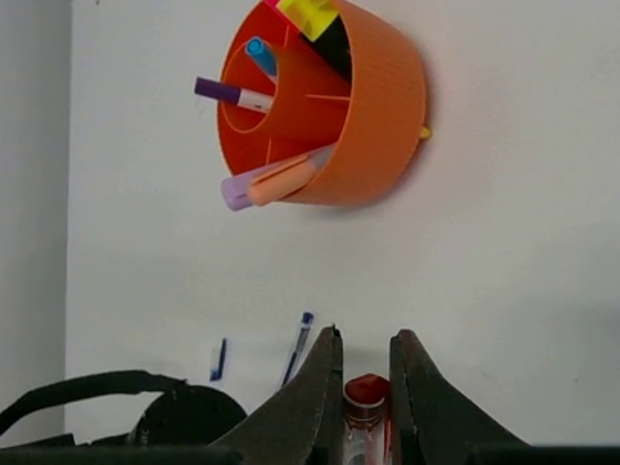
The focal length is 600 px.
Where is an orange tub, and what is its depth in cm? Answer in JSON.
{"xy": [377, 118], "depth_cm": 38.8}
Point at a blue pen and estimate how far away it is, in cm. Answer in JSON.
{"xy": [257, 49], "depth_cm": 36.5}
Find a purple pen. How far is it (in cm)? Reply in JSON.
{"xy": [224, 92], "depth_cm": 40.7}
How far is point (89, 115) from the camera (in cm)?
83.8
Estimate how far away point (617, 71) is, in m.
0.354
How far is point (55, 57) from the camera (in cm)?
95.5
